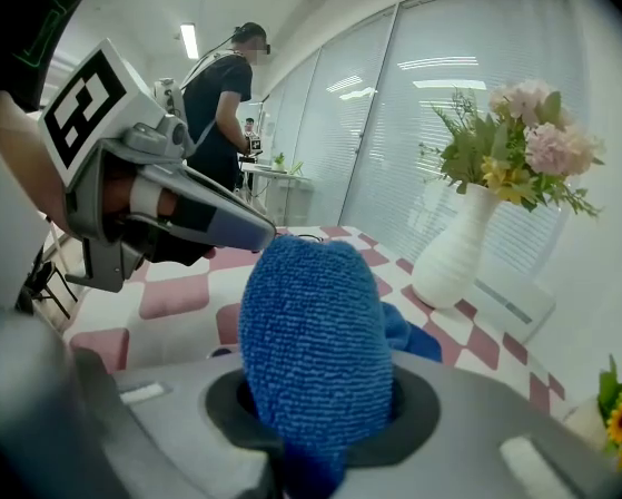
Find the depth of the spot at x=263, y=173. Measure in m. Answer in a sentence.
Relative to the camera, the spot at x=263, y=173 sits at a depth of 1.261 m.
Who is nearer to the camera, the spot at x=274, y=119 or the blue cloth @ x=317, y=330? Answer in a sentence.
Of the blue cloth @ x=317, y=330 and the spot at x=274, y=119, the one nearer the lens is the blue cloth @ x=317, y=330.
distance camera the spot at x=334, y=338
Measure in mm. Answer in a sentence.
The spot at x=334, y=338 lies at roughly 55 mm from the camera.
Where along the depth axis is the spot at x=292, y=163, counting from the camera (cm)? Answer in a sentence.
From the lens, the spot at x=292, y=163 is about 191.5 cm away.
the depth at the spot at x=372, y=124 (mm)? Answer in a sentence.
The range from the camera to the spot at x=372, y=124 is 886 mm.
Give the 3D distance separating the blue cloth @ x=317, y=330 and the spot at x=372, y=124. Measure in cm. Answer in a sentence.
In the real scene, the blue cloth @ x=317, y=330 and the spot at x=372, y=124 are separated by 122.7 cm, point to point.
